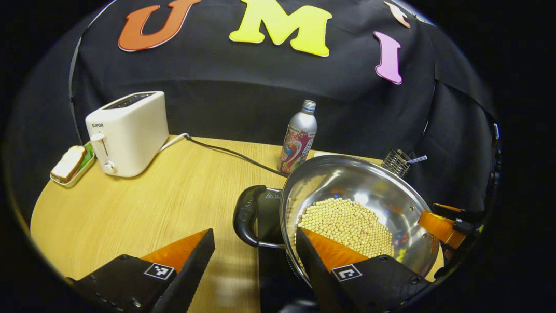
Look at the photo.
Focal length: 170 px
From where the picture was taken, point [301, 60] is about 0.473 meters away.
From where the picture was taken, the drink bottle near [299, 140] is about 0.327 meters away.
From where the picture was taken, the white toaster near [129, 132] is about 0.206 meters away.
